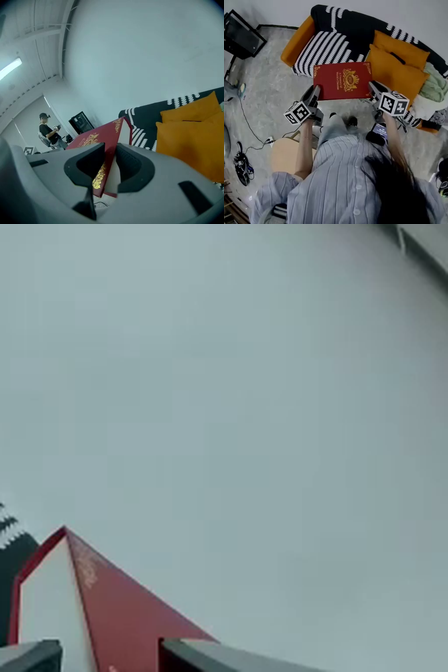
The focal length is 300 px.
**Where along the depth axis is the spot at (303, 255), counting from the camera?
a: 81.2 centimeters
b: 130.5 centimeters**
b

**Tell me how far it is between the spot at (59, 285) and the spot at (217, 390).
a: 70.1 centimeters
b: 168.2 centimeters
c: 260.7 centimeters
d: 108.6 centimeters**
a

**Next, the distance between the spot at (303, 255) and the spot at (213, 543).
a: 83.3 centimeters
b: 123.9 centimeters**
b

